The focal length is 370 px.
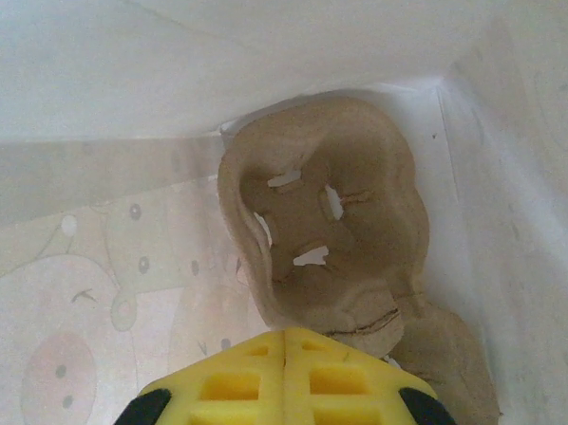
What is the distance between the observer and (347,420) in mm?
60

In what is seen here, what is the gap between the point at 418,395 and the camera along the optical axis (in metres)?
0.061

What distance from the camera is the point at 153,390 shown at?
0.064 metres

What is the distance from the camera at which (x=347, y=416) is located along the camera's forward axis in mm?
59

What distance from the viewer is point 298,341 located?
0.272 ft

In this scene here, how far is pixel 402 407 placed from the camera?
5.8 cm

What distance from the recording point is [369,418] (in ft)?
0.194

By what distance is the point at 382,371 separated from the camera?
2.72 inches

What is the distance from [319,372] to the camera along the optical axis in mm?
72
